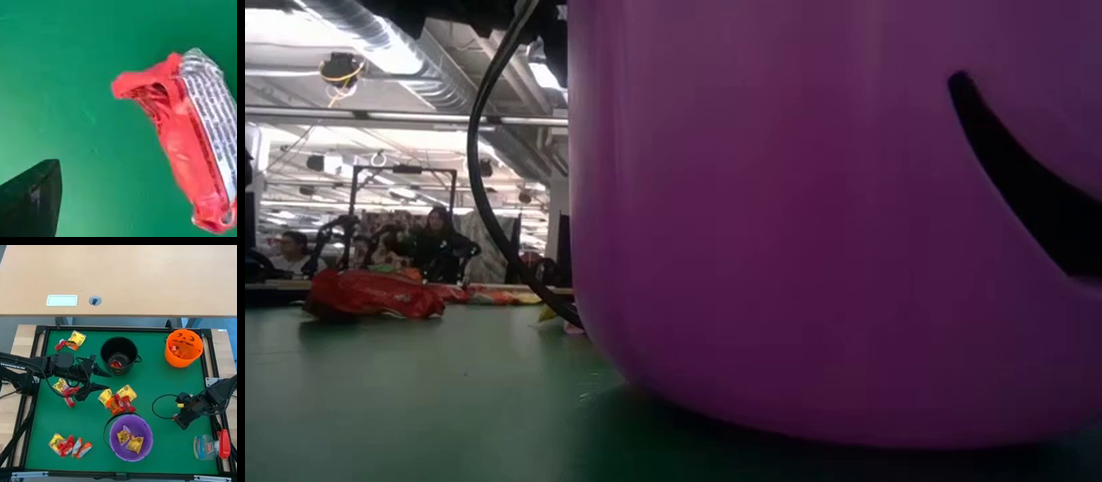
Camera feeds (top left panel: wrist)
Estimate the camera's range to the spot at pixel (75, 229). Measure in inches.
7.0 inches
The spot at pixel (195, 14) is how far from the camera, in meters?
0.132 meters
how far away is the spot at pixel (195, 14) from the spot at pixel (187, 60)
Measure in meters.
0.020 meters
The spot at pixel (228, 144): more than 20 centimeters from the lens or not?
Nope
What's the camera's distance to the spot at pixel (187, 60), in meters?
0.123 meters
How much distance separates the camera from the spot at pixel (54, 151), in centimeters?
17.0 centimeters
